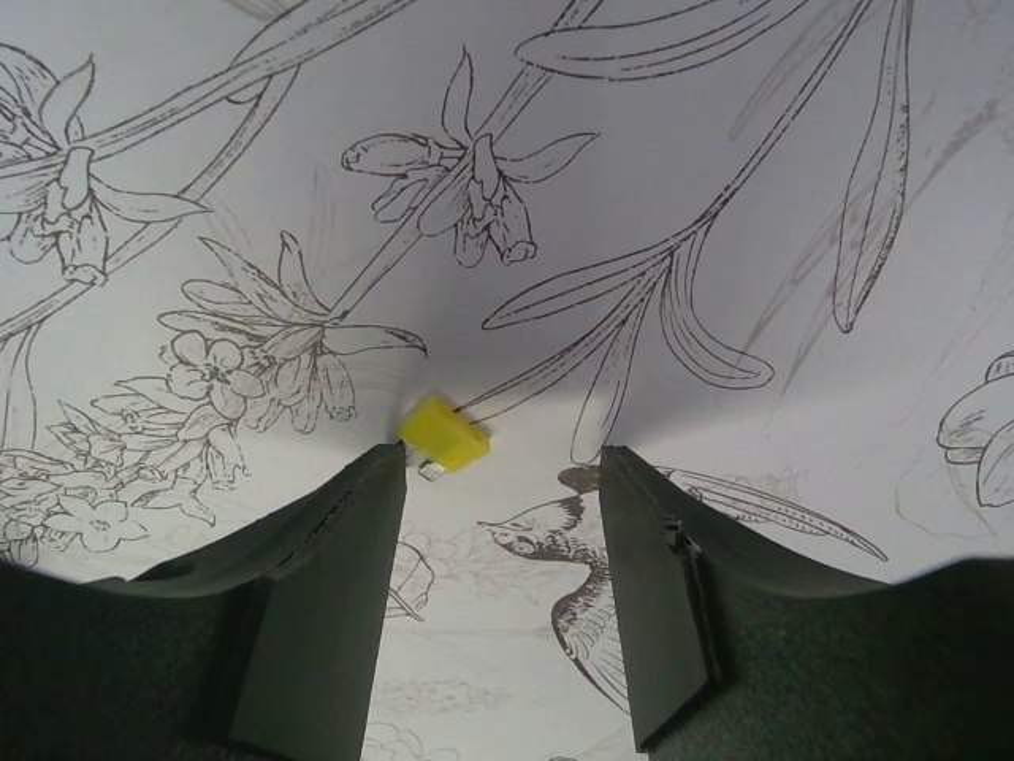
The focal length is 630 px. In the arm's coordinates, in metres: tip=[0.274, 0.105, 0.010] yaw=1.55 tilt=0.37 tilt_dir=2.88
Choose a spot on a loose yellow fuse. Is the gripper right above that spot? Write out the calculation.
Loose yellow fuse: pixel (442, 435)
Going straight down, the gripper lands at: (487, 453)
Gap right in the picture ~ -0.010 m
Gap up in the picture ~ 0.007 m
Picture right, in the arm's axes = (cos(yaw), sin(yaw)) = (cos(1.55), sin(1.55)) = (0.021, 1.000)
Picture up, in the arm's axes = (-sin(yaw), cos(yaw)) = (-1.000, 0.021)
Move = gap right * picture right + gap up * picture up = -0.010 * (0.021, 1.000) + 0.007 * (-1.000, 0.021) = (-0.007, -0.010) m
New position = tip + move = (0.274, 0.105) + (-0.007, -0.010) = (0.267, 0.095) m
Length of the move = sqrt((-0.007)**2 + (-0.010)**2) = 0.012 m
Lined up (within 0.02 m)? 0.012 < 0.02, so yes
